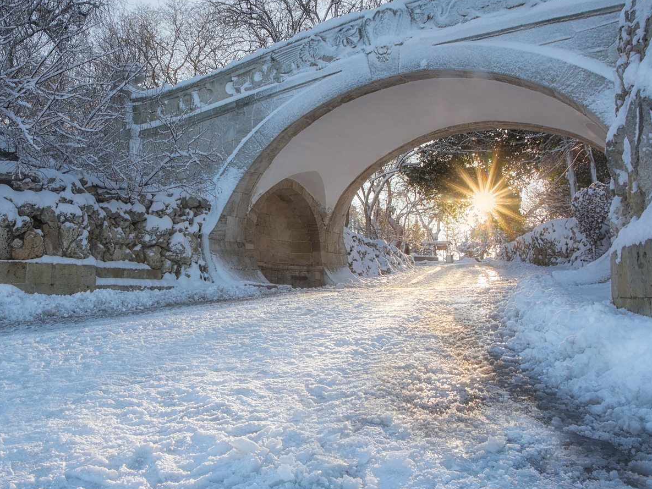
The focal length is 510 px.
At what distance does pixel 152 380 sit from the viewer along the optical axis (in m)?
2.51

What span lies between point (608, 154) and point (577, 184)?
16.9 m

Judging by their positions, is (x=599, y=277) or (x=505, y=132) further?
(x=505, y=132)

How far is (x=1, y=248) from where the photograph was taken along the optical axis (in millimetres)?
5518

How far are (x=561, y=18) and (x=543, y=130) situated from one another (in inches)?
115

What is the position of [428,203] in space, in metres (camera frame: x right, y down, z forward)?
(6.02, -2.43, 31.69)

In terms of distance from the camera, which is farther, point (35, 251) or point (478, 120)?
point (478, 120)

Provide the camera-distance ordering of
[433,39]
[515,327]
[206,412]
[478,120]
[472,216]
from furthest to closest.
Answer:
1. [472,216]
2. [478,120]
3. [433,39]
4. [515,327]
5. [206,412]

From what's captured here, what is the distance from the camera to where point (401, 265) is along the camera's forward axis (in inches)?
738

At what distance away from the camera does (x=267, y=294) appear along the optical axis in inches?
314

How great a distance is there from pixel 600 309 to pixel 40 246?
581 centimetres

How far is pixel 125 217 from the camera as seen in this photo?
24.2ft

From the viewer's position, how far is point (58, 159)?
6.98 metres

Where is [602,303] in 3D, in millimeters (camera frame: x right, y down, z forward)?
(1836, 405, 3640)

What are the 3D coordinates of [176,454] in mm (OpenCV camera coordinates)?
(-499, 698, 1628)

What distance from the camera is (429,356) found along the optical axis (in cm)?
306

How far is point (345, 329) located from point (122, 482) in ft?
8.54

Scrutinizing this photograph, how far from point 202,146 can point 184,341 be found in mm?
6515

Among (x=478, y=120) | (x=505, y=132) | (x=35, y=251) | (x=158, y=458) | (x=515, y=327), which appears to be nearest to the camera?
(x=158, y=458)

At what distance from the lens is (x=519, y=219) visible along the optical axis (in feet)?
78.8

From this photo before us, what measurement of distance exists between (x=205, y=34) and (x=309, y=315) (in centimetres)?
1576

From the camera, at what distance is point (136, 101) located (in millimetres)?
9871

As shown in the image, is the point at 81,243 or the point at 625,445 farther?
the point at 81,243
